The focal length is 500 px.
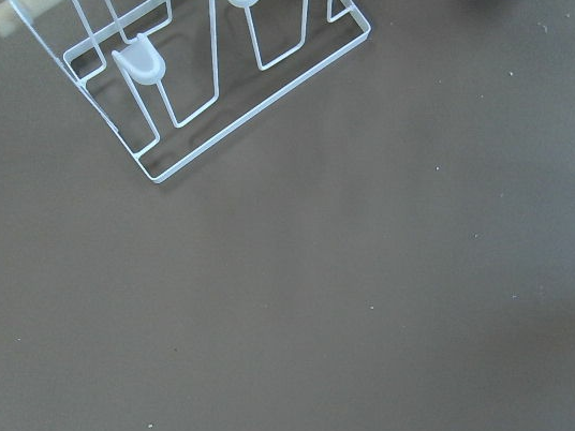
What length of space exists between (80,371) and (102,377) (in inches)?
0.70

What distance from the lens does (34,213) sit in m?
0.402

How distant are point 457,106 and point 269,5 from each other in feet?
0.607

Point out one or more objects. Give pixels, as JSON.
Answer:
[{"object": "wire rack", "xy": [216, 69]}]

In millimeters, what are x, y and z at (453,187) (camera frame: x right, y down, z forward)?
(142, -24, 431)

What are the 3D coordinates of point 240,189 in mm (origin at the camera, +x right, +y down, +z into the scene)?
(-39, -22, 417)

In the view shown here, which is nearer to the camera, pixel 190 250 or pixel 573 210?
pixel 190 250

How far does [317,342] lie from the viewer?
40.5 centimetres

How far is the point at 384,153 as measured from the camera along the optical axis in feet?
1.411

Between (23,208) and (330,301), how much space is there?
262 millimetres

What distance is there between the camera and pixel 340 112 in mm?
432

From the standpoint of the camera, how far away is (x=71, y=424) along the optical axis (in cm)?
38.3

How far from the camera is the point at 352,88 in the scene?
436 mm

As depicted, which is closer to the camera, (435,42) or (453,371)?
(453,371)

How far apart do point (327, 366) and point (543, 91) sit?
305 mm

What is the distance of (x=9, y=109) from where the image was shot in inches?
16.22

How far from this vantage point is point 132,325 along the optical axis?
396 mm
